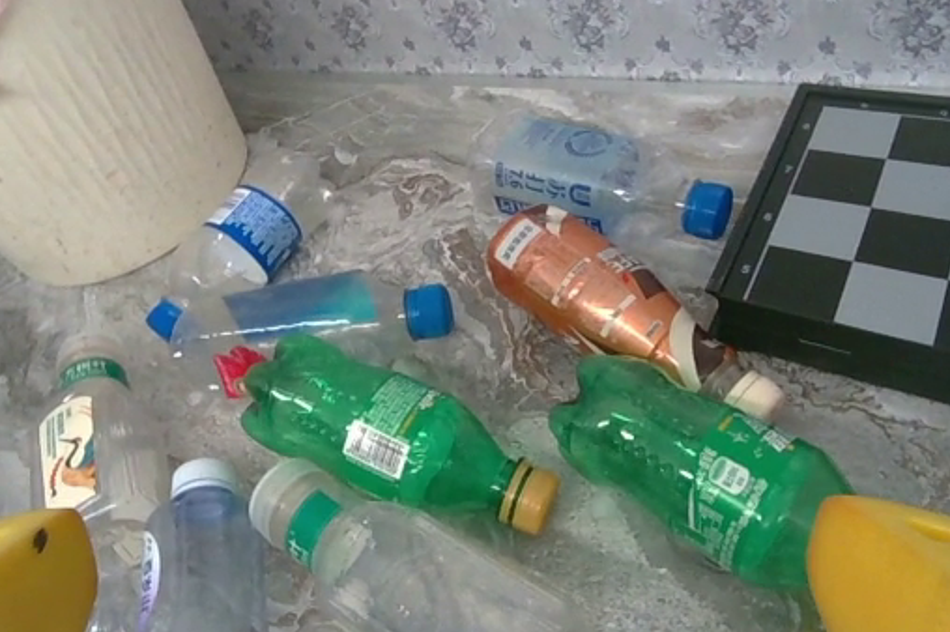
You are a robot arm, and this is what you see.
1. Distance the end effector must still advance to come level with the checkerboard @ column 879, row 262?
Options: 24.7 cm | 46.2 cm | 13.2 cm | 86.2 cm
24.7 cm
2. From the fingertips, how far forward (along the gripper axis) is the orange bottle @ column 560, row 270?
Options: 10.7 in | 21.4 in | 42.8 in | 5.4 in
10.7 in
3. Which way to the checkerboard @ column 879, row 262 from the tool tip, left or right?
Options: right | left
right
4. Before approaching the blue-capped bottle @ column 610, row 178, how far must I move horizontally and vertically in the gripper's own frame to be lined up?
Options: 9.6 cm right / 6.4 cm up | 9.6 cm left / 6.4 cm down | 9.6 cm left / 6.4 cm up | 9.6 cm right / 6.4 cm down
9.6 cm right / 6.4 cm down
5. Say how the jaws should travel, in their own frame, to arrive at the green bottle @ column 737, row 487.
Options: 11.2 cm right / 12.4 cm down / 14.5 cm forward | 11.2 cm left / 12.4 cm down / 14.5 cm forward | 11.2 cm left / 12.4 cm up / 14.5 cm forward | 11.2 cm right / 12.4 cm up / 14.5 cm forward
11.2 cm right / 12.4 cm down / 14.5 cm forward
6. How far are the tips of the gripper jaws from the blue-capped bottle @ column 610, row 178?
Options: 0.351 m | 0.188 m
0.351 m
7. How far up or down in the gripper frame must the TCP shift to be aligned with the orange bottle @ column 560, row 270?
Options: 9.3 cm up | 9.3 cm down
9.3 cm down
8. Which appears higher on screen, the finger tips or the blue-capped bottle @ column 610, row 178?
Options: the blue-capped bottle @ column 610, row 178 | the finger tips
the blue-capped bottle @ column 610, row 178
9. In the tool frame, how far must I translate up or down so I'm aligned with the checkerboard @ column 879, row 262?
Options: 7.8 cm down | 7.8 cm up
7.8 cm down
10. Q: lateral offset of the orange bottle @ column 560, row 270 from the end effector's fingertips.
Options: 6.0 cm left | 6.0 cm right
6.0 cm right
